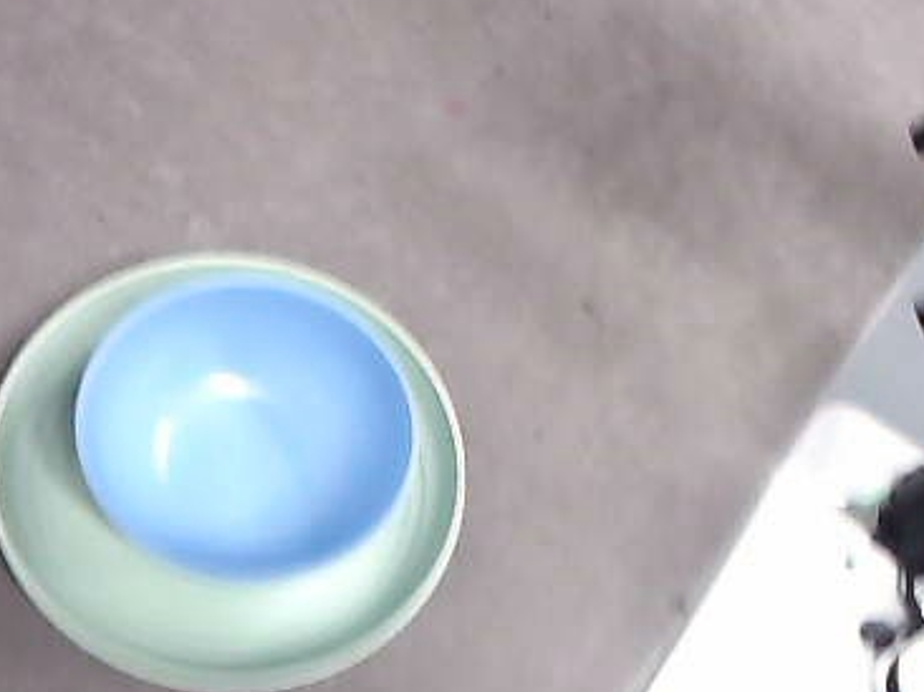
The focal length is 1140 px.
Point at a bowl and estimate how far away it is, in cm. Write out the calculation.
Location: (243, 415)
Opposite edges: (89, 482), (399, 373)
Size in pixels = √((399 - 89)² + (482 - 373)²) = 329 px
Actual size ≈ 13.7 cm
Distance = focal length × actual size / size in pixels = 1140 × 13.7 / 329 = 47.5 cm
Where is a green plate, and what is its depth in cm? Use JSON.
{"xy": [160, 622], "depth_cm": 47.4}
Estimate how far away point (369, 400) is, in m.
0.502
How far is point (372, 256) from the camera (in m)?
0.567
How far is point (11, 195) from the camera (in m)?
0.533
